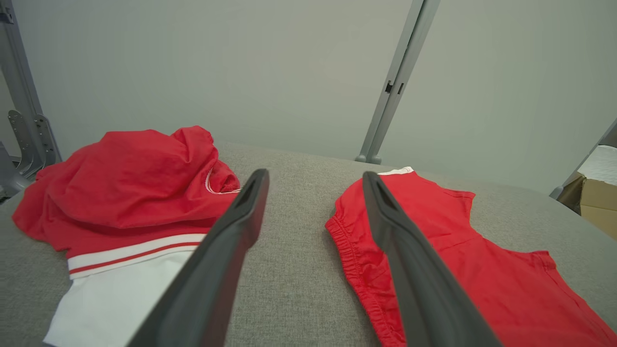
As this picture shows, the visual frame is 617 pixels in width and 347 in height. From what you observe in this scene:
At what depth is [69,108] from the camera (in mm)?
496

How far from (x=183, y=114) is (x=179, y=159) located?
38.3cm

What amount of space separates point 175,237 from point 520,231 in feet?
1.590

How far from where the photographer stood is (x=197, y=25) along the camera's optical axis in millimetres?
466

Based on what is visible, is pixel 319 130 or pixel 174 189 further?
pixel 319 130

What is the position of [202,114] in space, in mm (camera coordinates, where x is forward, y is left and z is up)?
(573, 256, 129)

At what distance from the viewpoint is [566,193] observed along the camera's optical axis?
0.952 metres

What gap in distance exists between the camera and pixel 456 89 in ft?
2.234

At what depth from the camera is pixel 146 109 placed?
0.533 metres

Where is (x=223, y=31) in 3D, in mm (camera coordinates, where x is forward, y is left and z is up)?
(486, 175, 285)

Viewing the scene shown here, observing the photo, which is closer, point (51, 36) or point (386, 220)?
point (386, 220)

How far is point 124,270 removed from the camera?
0.184 meters

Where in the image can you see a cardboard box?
[597, 197]

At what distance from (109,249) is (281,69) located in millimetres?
494

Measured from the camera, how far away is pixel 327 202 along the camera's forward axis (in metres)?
0.317

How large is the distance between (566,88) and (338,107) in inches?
28.80

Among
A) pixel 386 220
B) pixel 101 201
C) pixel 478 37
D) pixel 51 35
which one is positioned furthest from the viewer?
pixel 478 37

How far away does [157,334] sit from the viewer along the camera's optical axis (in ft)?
0.164
